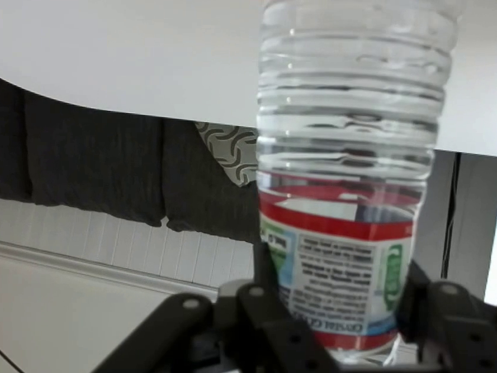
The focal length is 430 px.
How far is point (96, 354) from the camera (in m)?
2.002
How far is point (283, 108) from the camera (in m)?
0.131
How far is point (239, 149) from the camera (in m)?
1.421
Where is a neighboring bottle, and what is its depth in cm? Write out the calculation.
Location: (355, 62)
Edge pixels: (259, 169), (426, 183)
Span in pixels = √((426 − 259)² + (183 − 169)²) = 168 px
Actual span ≈ 5.2 cm
Depth = focal length × actual span ÷ span in pixels = 430 × 5.2 ÷ 168 = 13.3 cm
